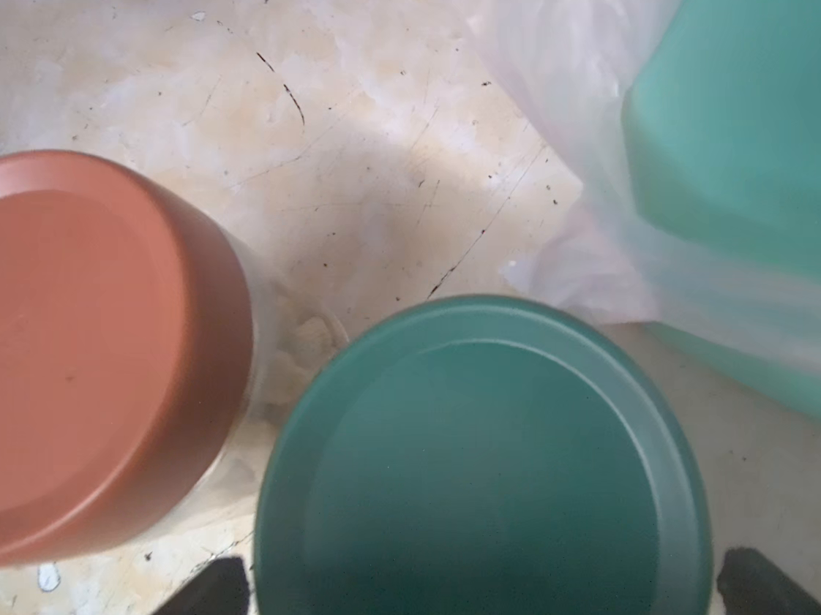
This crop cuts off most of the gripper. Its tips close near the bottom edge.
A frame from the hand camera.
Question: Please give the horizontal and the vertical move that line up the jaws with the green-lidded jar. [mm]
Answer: To center the green-lidded jar on the tool axis, the gripper moves 0 mm left and 19 mm up.

